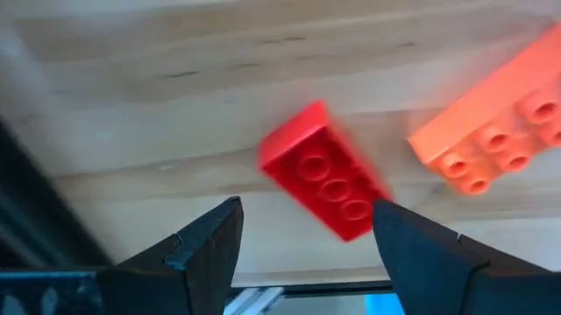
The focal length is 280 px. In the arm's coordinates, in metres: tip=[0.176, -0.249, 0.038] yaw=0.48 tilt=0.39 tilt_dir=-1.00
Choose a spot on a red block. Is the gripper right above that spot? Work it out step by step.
Red block: pixel (324, 171)
Spot straight below the gripper: (306, 186)
Error right in the picture ≈ 0.007 m
Error up in the picture ≈ 0.009 m
Picture right, in the arm's axes = (cos(yaw), sin(yaw)) = (cos(0.48), sin(0.48)) = (0.887, 0.462)
Picture up, in the arm's axes = (-sin(yaw), cos(yaw)) = (-0.462, 0.887)
Move = error right · picture right + error up · picture up = 0.007 · (0.887, 0.462) + 0.009 · (-0.462, 0.887) = (0.002, 0.011) m
Target = tip + move = (0.176, -0.249) + (0.002, 0.011) = (0.178, -0.238) m
Length of the move = √(0.002² + 0.011²) = 0.011 m
Lined up (within 0.02 m)? 0.011 < 0.02, so yes
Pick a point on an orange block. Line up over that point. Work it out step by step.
Orange block: pixel (491, 131)
Spot straight below the gripper: (306, 186)
Error right in the picture ≈ 0.067 m
Error up in the picture ≈ 0.026 m
Picture right, in the arm's axes = (cos(yaw), sin(yaw)) = (cos(0.48), sin(0.48)) = (0.887, 0.462)
Picture up, in the arm's axes = (-sin(yaw), cos(yaw)) = (-0.462, 0.887)
Move = error right · picture right + error up · picture up = 0.067 · (0.887, 0.462) + 0.026 · (-0.462, 0.887) = (0.047, 0.054) m
Target = tip + move = (0.176, -0.249) + (0.047, 0.054) = (0.223, -0.195) m
Length of the move = √(0.047² + 0.054²) = 0.072 m
Lined up to begin with (within 0.02 m)? 0.072 ≥ 0.02, so no
